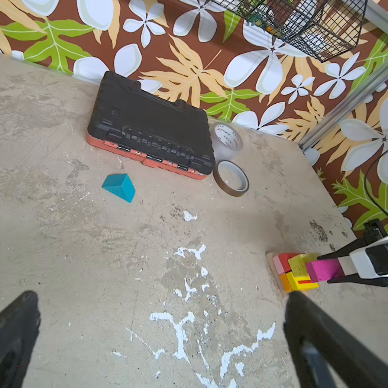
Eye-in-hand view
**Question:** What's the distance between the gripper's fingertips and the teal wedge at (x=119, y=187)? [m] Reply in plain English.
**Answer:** The teal wedge at (x=119, y=187) sits 0.340 m from the gripper's fingertips.

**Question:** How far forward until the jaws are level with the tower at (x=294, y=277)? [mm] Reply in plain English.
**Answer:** Only counting the approach direction, the tower at (x=294, y=277) is forward of the fingertip plane by 249 mm.

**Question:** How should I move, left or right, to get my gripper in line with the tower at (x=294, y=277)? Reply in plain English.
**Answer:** The tower at (x=294, y=277) lies to the gripper's right.

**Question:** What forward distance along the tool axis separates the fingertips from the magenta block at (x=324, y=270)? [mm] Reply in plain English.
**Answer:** In the pointing direction, the distance still to close between the jaws and the magenta block at (x=324, y=270) is 226 mm.

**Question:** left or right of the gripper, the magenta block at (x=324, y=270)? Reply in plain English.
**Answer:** With the gripper as reference, the magenta block at (x=324, y=270) sits to the right.

